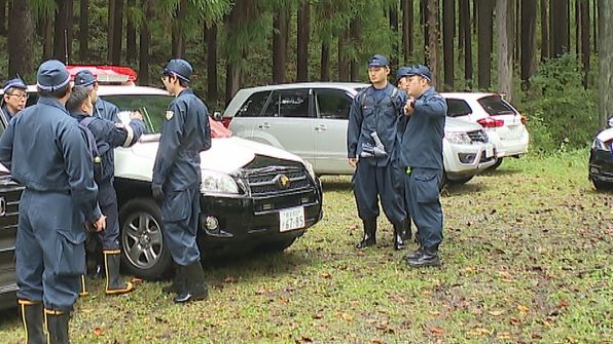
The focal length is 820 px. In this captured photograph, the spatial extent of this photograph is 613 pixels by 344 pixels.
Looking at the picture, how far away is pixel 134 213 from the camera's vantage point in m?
7.50

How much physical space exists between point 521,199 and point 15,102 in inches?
317

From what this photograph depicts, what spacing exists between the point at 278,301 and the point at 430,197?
1.94 meters

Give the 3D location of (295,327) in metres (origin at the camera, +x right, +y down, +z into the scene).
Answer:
(-0.09, 1.15, 6.17)

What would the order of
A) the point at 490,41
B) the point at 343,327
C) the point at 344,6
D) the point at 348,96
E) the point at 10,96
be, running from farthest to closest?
the point at 490,41 → the point at 344,6 → the point at 348,96 → the point at 10,96 → the point at 343,327

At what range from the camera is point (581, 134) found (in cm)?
2485

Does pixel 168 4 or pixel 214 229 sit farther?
pixel 168 4

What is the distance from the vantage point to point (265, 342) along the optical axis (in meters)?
5.81

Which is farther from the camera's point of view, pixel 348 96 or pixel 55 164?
pixel 348 96

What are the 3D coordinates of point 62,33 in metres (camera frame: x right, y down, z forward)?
(-4.59, -2.61, 14.89)

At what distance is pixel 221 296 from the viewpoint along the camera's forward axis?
7.01 m

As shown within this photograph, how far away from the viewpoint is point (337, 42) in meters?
22.2

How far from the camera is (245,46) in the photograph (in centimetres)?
1784

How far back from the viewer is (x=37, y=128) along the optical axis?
198 inches

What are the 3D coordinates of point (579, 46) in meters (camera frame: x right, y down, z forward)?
(15.29, -7.17, 48.51)

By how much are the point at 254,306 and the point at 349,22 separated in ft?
47.3

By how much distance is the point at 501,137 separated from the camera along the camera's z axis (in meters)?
14.8

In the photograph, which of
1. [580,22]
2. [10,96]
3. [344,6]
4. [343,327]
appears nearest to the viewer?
[343,327]

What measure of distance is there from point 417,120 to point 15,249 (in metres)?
4.11

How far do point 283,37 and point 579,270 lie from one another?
47.1ft

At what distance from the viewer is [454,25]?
30.4 metres

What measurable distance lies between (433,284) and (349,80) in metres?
17.1

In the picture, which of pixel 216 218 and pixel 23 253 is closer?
pixel 23 253
